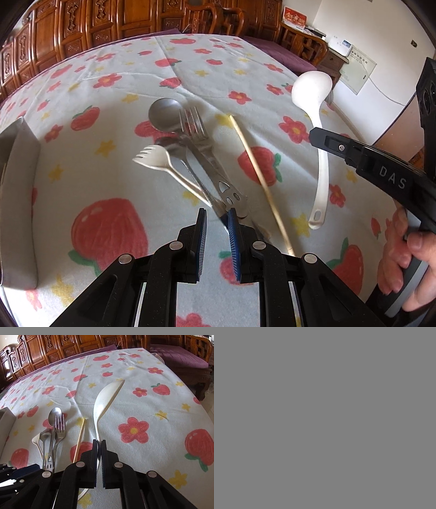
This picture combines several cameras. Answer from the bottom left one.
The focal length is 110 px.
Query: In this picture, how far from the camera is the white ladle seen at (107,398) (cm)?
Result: 12.4 centimetres
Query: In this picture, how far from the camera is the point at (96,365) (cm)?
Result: 39.6 centimetres
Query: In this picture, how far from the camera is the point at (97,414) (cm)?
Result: 12.9 centimetres
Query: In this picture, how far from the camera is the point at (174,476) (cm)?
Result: 12.4 centimetres
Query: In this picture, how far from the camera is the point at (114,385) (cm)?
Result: 12.3 centimetres
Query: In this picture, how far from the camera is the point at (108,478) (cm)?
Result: 7.2 centimetres
